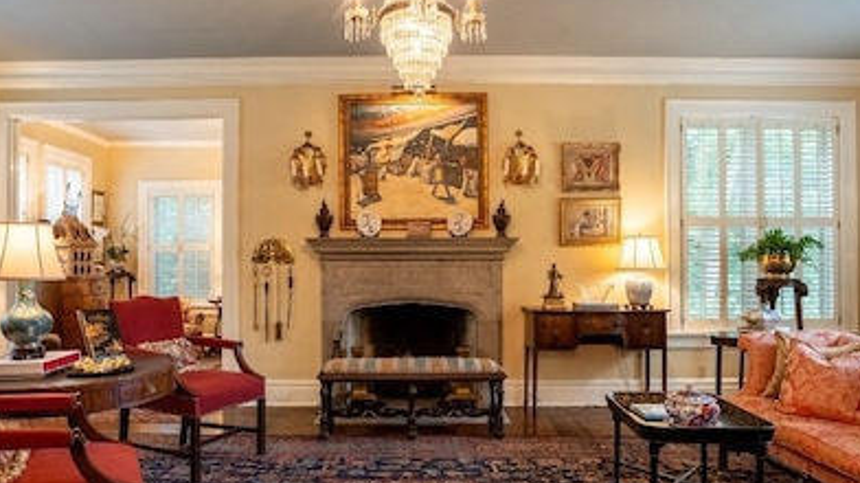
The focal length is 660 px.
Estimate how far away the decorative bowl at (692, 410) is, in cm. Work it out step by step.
Opposite edges: (665, 407), (720, 407)
Physical size ~ 23.1 cm
Size in pixels = 720 - 665 = 55 px
Distance from the camera = focal length * physical size / size in pixels = 660 * 23.1 / 55 = 277.2 cm
